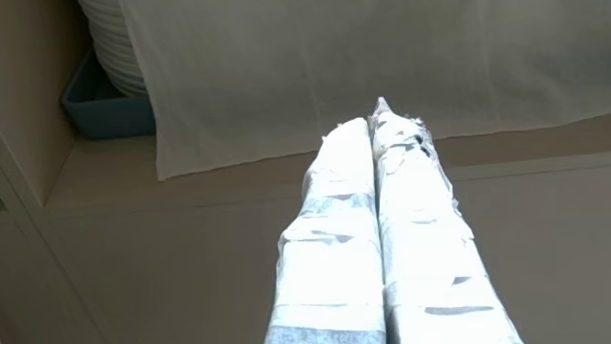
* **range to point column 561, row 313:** 59.1cm.
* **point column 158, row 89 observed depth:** 51.3cm.
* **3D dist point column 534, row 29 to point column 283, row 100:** 21.4cm.
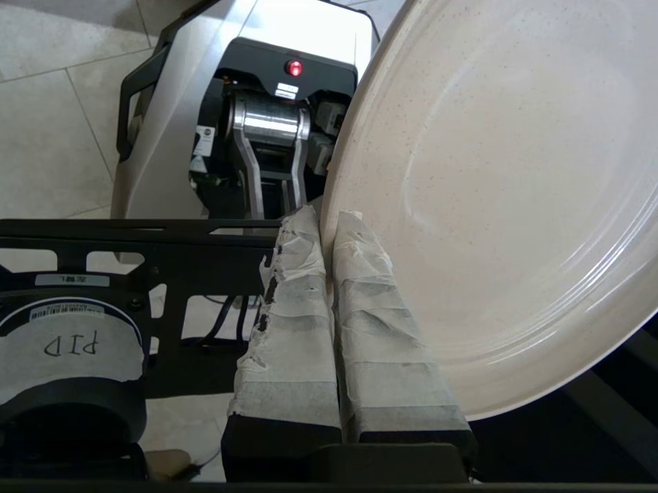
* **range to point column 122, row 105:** 77.3cm.
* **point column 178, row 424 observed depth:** 158.3cm.
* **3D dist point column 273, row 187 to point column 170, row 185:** 20.4cm.
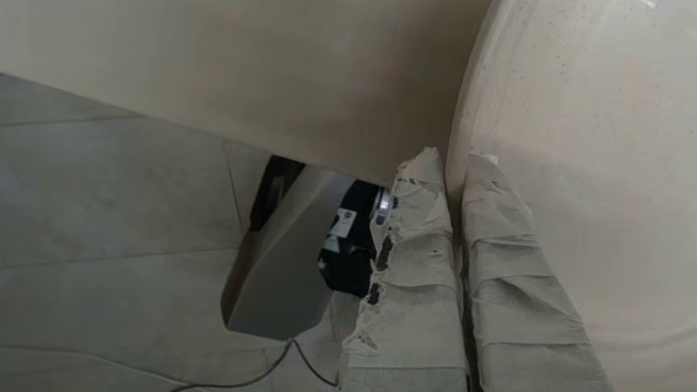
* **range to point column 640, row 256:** 16.8cm.
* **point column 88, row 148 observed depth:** 117.2cm.
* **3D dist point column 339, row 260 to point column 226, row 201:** 28.2cm.
